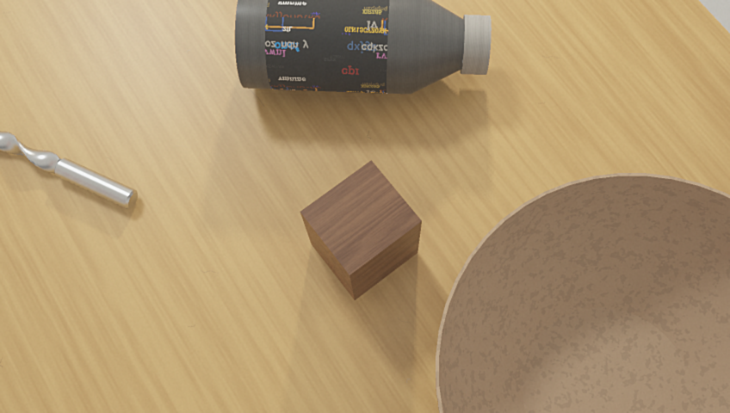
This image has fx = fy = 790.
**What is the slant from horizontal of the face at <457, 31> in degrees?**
29 degrees

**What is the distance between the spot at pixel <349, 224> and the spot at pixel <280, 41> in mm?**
101mm

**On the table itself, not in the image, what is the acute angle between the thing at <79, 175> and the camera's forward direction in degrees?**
60 degrees

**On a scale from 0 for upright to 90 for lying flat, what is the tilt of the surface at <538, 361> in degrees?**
90 degrees

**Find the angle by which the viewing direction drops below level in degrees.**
71 degrees

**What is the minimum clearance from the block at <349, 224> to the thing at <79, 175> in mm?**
94mm

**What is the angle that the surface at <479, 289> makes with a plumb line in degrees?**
31 degrees

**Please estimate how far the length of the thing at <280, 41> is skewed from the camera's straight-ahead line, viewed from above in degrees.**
82 degrees

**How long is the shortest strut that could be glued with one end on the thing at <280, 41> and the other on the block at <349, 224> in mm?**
50mm

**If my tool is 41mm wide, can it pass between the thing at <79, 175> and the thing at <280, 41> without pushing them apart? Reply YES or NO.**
YES

